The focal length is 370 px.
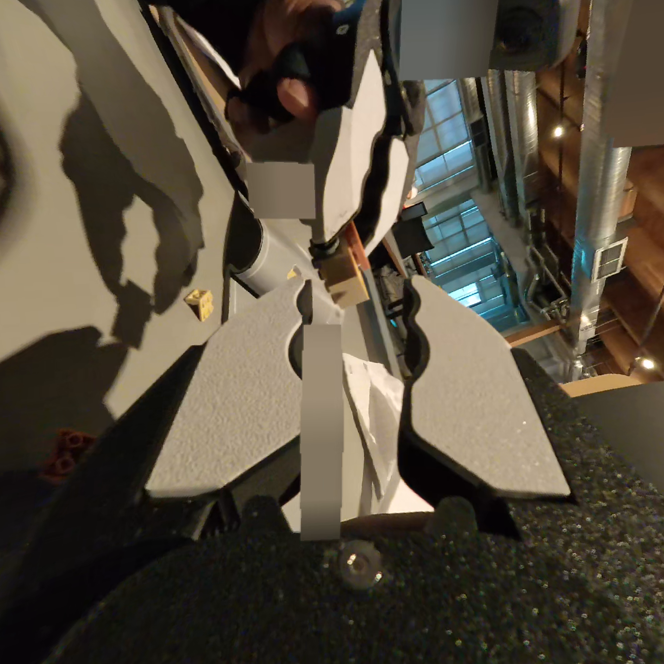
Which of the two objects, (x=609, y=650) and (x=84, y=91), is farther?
(x=84, y=91)

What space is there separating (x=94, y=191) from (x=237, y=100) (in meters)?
0.092

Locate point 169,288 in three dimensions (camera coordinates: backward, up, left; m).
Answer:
(-0.232, 0.027, 0.097)

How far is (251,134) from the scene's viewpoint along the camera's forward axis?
8.10 inches

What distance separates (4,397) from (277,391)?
0.115m

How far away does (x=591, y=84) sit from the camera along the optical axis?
2.655 meters

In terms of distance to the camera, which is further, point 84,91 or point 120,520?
point 84,91

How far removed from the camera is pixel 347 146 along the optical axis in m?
0.149

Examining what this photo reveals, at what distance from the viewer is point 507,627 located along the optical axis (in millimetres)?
45

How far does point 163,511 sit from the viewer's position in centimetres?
6.3

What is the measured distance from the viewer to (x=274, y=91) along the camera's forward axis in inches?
7.00

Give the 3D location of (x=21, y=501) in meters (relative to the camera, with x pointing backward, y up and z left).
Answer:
(-0.133, -0.054, 0.099)

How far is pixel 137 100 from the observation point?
0.276 metres

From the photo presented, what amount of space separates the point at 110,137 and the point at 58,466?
20.0 cm

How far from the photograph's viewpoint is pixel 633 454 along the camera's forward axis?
50.5 centimetres

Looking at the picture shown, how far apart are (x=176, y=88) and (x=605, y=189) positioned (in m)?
4.222

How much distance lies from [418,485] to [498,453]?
0.018 meters

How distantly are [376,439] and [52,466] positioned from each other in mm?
335

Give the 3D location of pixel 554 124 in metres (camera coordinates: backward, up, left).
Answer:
(-4.465, 2.694, -2.907)

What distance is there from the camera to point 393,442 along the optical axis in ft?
1.348
